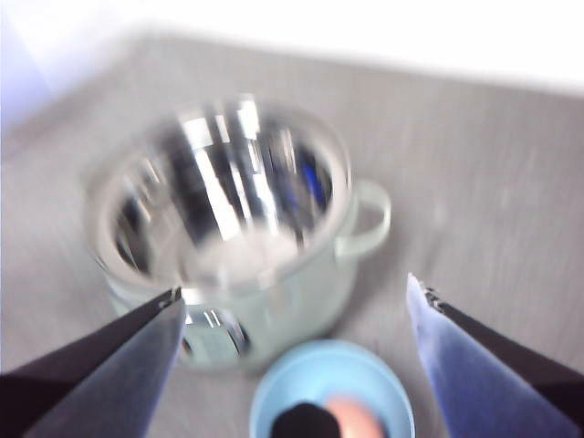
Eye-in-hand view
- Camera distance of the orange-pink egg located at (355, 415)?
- 32.4 cm
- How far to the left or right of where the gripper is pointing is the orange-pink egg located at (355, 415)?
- 4.4 cm right
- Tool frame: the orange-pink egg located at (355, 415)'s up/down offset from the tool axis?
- 19.0 cm down
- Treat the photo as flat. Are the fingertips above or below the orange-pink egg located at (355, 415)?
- above
